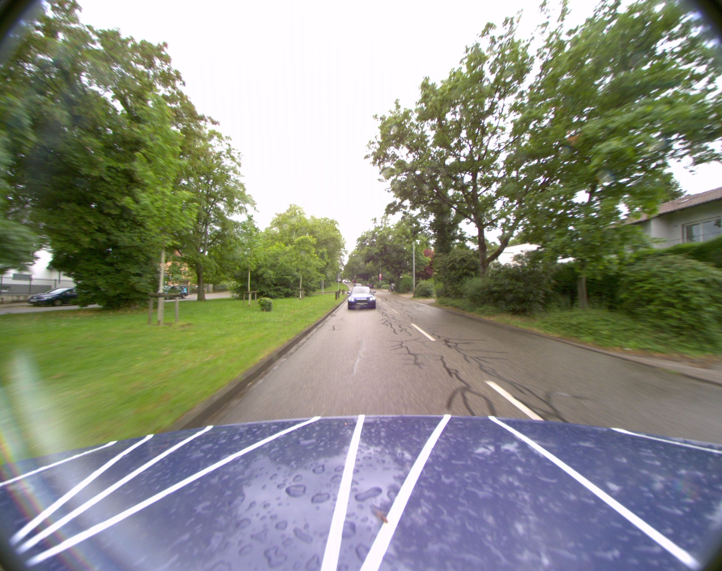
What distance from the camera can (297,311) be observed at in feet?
45.9

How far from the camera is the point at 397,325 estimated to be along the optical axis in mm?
10069

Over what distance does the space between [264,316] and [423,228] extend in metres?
14.3

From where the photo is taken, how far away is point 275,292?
28.7 m

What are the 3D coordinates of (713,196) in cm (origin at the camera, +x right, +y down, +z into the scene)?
(2413, -630, 1744)

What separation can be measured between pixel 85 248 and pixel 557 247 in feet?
66.9

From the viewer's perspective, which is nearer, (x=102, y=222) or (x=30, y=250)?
(x=30, y=250)

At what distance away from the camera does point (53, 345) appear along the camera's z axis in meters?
6.24

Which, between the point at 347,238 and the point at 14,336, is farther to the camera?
the point at 347,238

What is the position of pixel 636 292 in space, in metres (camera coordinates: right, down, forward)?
(7.02, 0.09, 6.50)

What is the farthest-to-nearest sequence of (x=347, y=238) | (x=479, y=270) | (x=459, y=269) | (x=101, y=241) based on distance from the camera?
(x=347, y=238), (x=459, y=269), (x=479, y=270), (x=101, y=241)

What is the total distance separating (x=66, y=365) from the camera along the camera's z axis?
4801 millimetres

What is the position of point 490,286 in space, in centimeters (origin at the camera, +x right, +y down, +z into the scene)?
(661, -11, 1311)

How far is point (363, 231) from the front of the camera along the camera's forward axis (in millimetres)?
43283

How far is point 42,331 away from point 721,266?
20355 millimetres

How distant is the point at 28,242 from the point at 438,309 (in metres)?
17.2

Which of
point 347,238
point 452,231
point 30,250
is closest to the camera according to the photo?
point 30,250

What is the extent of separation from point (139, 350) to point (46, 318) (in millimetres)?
10073

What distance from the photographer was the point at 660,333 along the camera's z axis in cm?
616

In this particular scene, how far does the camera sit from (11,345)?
6.25 meters

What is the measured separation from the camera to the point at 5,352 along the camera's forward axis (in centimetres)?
555

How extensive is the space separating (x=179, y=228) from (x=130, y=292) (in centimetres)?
850

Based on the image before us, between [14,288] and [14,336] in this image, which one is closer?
[14,336]
